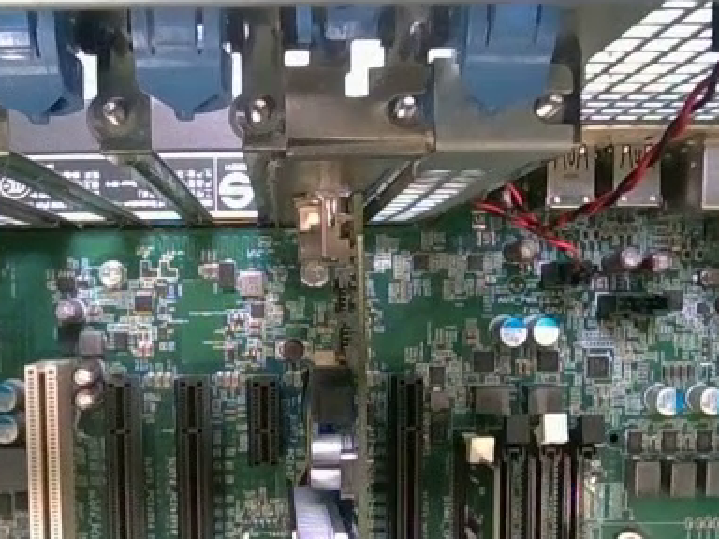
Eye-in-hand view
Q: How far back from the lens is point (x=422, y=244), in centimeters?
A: It's 21.8 centimeters away.
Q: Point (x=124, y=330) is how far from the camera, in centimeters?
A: Depth: 20.7 centimeters.
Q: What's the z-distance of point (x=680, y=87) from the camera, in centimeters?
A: It's about 15.6 centimeters away.
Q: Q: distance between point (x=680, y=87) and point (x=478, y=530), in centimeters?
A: Just about 13.0 centimeters.
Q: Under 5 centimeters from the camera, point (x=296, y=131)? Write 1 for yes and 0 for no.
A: 0
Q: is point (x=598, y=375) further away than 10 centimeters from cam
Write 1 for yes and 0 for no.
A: 1
